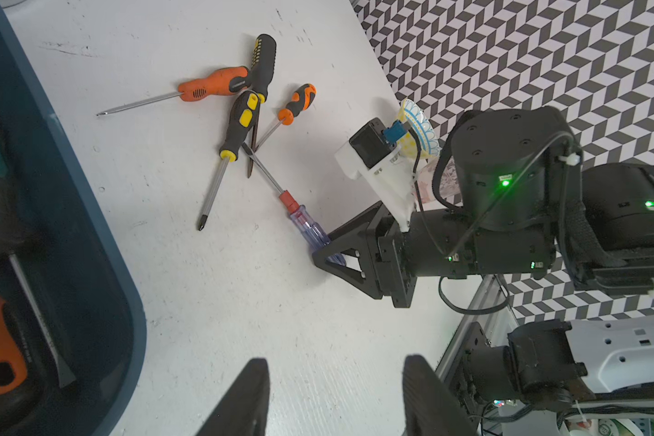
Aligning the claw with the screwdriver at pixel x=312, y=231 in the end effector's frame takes 0.007m left and 0.102m down.
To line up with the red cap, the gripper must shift left.
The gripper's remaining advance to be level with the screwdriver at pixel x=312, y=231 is 0.214m.
